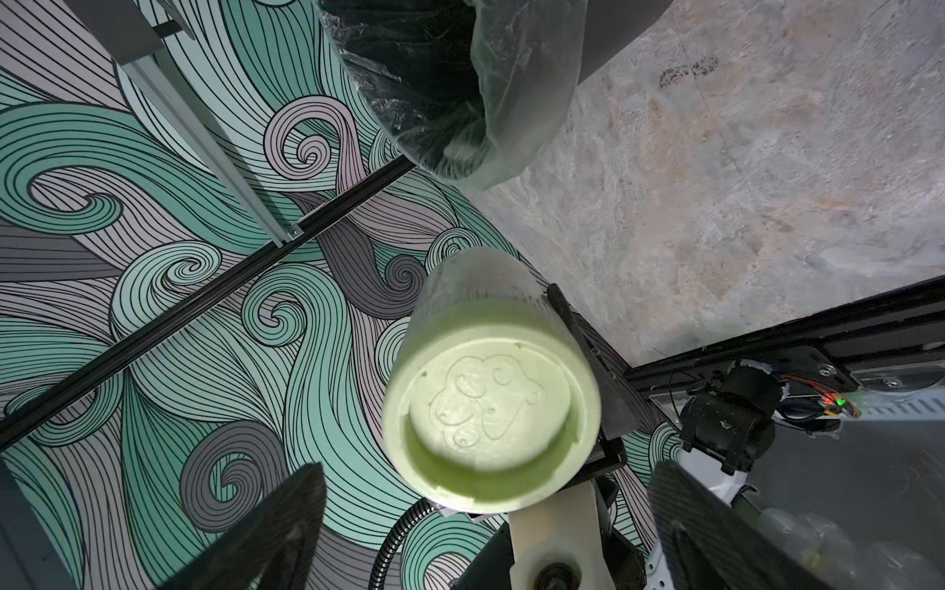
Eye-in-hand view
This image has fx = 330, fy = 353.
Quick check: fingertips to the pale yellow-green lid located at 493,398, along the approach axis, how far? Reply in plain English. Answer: The remaining forward travel before the fingers are even with the pale yellow-green lid located at 493,398 is 0.028m.
